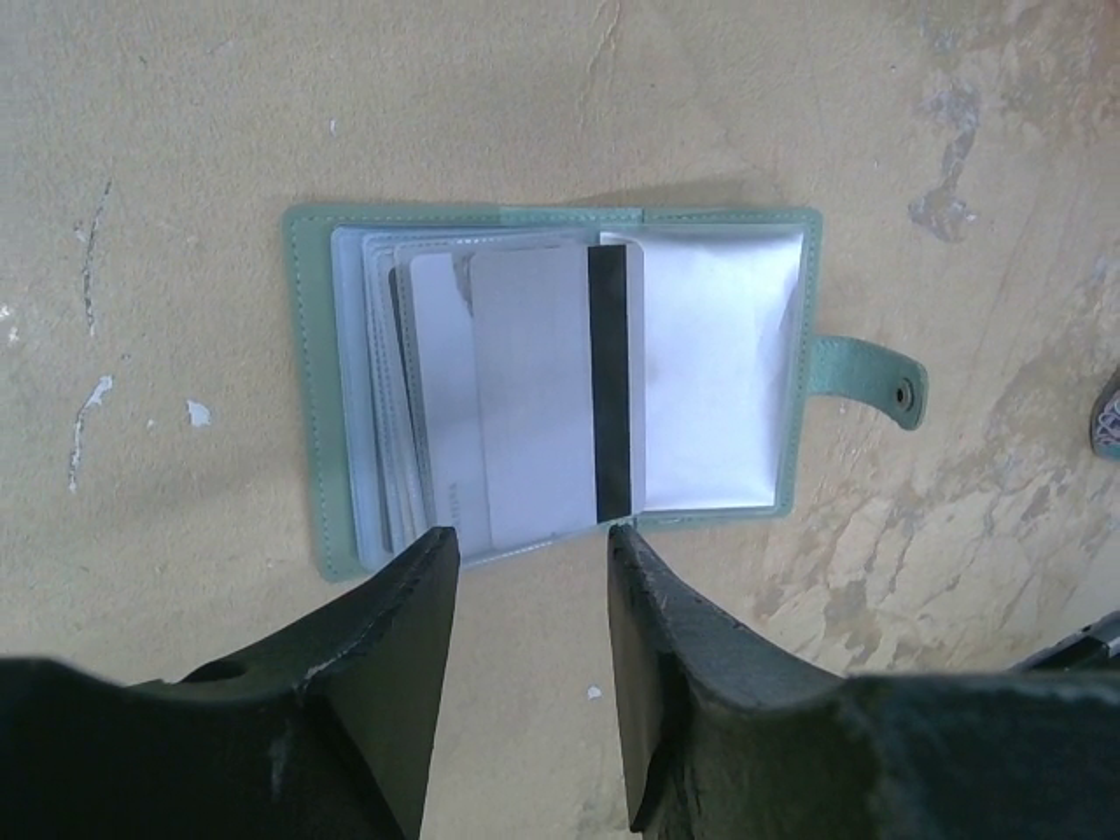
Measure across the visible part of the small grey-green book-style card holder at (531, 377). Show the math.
Real size ≈ 17.4 cm
Edge pixels: (303, 394), (855, 339)
Apparent size = √((855 − 303)² + (394 − 339)²) = 555 px
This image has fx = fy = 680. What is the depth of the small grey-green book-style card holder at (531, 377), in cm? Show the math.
Depth = focal length × real size / apparent size = 680 × 17.4 / 555 = 21.3 cm
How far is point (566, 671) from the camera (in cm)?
24.4
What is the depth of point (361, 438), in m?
0.186
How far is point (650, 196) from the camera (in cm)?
21.2
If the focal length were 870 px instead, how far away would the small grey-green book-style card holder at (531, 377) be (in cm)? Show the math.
Depth = focal length × real size / apparent size = 870 × 17.4 / 555 = 27.3 cm
